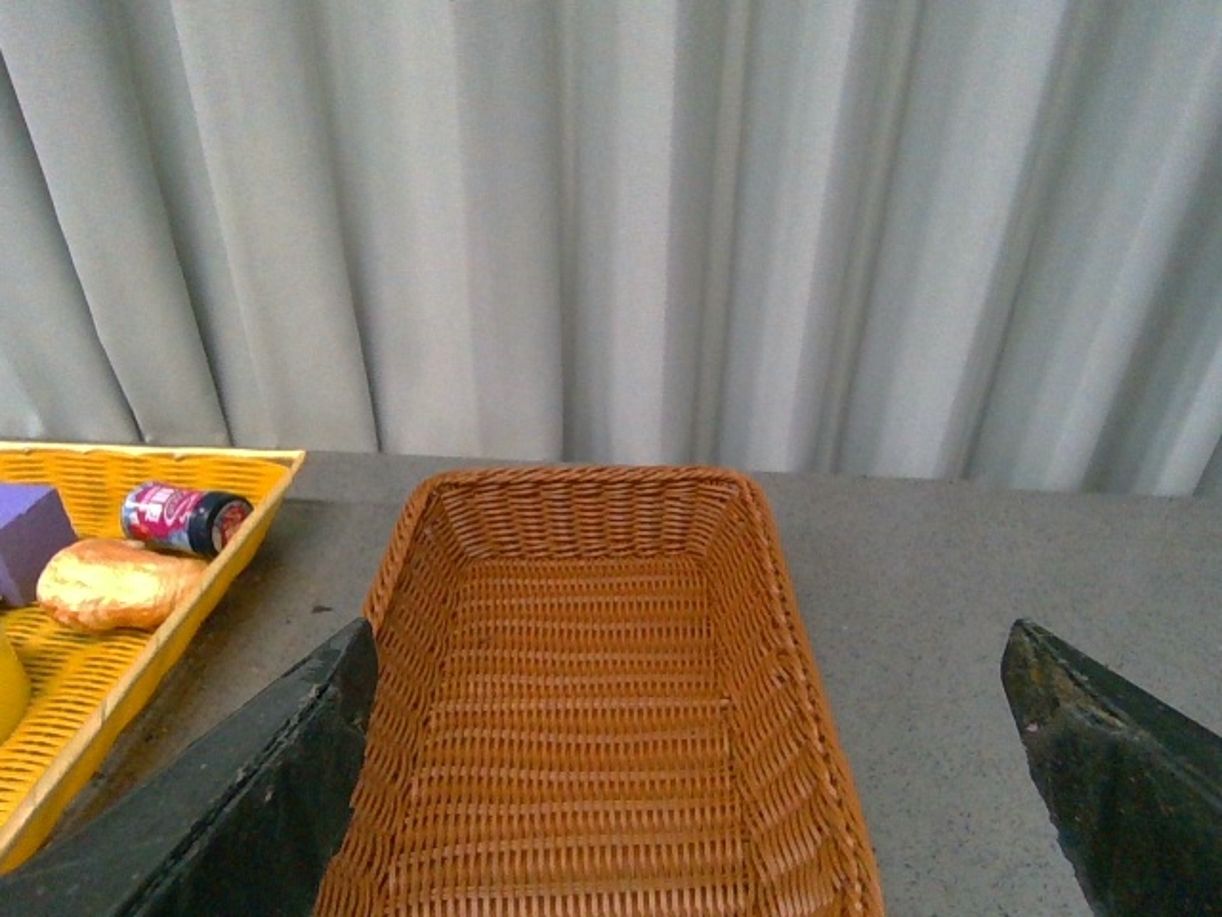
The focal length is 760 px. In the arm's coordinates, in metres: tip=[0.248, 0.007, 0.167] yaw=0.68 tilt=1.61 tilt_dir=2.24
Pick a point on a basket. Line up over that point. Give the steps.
Basket: at (594, 707)
Spot straight below the gripper: below the picture
Offset right in the picture ≈ -0.022 m
Offset up in the picture ≈ 0.240 m
Picture right, in the arm's axes = (cos(yaw), sin(yaw)) = (cos(0.68), sin(0.68)) = (0.778, 0.629)
Picture up, in the arm's axes = (-sin(yaw), cos(yaw)) = (-0.629, 0.778)
Move = offset right × picture right + offset up × picture up = -0.022 × (0.778, 0.629) + 0.240 × (-0.629, 0.778) = (-0.168, 0.173) m
Goal = tip + move = (0.248, 0.007) + (-0.168, 0.173) = (0.080, 0.180) m
Distance to move = √((-0.168)² + 0.173²) = 0.241 m
Lined up to begin with (within 0.02 m)? 0.241 ≥ 0.02, so no
